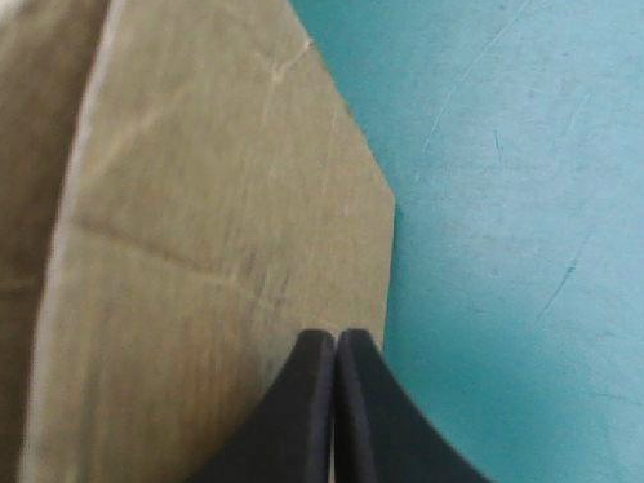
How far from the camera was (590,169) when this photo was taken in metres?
0.235

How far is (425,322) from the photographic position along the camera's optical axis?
24.4 cm

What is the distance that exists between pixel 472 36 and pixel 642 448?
0.162 m

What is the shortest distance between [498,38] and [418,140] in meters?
0.051

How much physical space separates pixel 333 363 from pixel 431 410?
146 millimetres

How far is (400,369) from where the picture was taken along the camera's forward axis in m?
0.244

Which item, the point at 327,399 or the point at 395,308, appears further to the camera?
the point at 395,308

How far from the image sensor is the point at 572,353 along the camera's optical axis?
0.230 meters

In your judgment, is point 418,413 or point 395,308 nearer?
point 418,413

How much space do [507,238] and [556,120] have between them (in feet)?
0.159

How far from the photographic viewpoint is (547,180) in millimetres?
239

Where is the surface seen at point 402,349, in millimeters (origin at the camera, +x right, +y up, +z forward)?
(30, -41, 245)

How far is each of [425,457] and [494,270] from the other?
17.0cm

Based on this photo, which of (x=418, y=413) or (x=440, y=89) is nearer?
(x=418, y=413)

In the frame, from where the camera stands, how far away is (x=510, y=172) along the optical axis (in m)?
0.242

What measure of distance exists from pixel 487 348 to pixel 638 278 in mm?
58

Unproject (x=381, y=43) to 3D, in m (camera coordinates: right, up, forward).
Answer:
(0.025, 0.082, 0.261)

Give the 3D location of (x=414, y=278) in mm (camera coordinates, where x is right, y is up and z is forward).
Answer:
(36, -14, 247)

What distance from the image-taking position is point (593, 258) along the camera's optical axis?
23.2 centimetres

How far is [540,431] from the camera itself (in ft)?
0.754

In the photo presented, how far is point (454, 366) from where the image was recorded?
239 mm
